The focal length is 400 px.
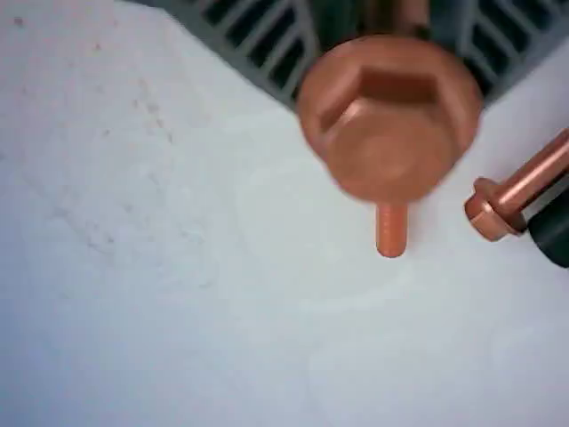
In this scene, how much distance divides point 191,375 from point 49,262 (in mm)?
94

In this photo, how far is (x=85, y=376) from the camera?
0.199 metres

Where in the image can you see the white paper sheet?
(177,267)

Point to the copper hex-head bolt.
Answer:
(389, 119)

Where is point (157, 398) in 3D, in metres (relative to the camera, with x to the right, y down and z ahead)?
(-0.059, 0.095, 0.204)

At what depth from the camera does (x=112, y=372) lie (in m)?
0.203

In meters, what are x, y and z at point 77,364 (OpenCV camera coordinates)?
(-0.097, 0.076, 0.199)

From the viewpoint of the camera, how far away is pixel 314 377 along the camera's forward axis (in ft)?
0.757

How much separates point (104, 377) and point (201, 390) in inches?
1.91

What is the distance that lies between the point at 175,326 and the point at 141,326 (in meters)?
0.017

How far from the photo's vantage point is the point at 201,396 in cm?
21.1

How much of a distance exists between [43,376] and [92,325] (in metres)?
0.031

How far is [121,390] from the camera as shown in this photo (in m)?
0.201

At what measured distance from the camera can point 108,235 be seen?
222mm

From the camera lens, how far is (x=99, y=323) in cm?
20.8

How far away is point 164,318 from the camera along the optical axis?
0.714 feet
